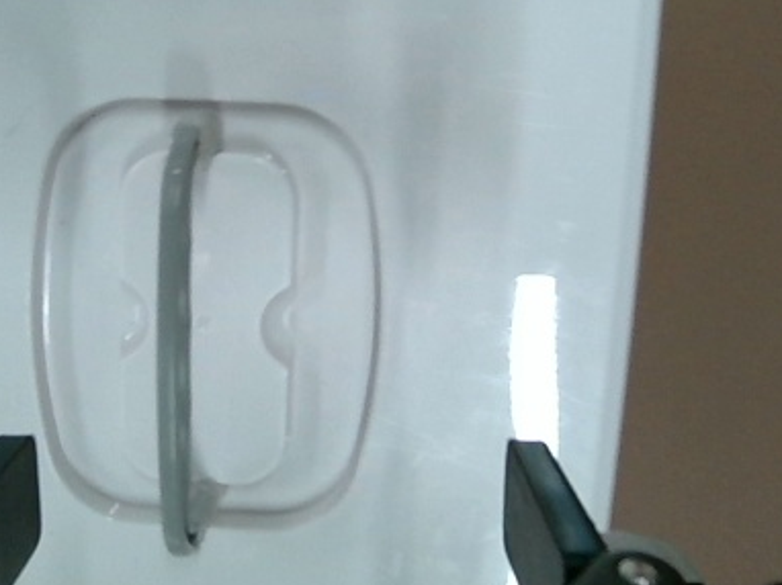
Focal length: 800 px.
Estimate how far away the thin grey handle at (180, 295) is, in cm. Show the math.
Actual span ≈ 11.6 cm
Endpoints: (174, 128), (191, 551)
Apparent span = sqrt((191 - 174)^2 + (551 - 128)^2) = 423 px
Distance from the camera = focal length * actual span / apparent span = 800 * 11.6 / 423 = 21.9 cm
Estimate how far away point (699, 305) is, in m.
0.372
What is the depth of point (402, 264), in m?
0.220
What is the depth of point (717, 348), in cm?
37.5
